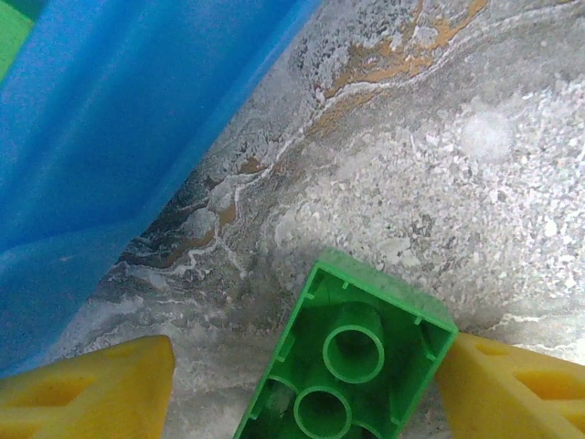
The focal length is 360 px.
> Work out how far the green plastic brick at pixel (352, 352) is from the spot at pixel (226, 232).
about 47 mm
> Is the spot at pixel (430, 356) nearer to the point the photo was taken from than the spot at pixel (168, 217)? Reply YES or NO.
YES
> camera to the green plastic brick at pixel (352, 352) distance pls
about 89 mm
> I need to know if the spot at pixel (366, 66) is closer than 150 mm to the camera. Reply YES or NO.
YES
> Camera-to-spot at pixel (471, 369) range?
about 74 mm
